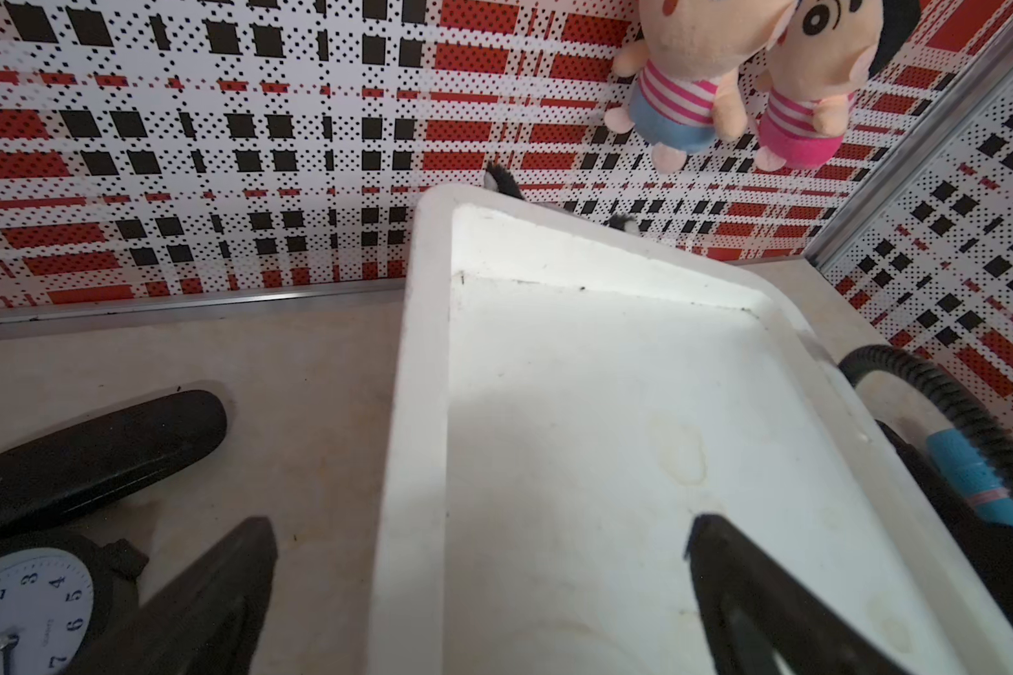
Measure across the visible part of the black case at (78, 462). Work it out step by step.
Real span ~ 5.8 cm
Edge pixels: (65, 427), (95, 508)
Apparent span = sqrt((95 - 65)**2 + (508 - 427)**2) = 86 px
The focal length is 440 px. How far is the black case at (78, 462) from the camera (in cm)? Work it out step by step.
Depth = focal length * real span / apparent span = 440 * 5.8 / 86 = 29.7 cm
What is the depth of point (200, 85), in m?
0.331
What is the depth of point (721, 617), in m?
0.083
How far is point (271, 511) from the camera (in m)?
0.320
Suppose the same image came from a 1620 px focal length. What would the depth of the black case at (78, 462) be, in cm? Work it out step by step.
Depth = focal length * real span / apparent span = 1620 * 5.8 / 86 = 109.3 cm
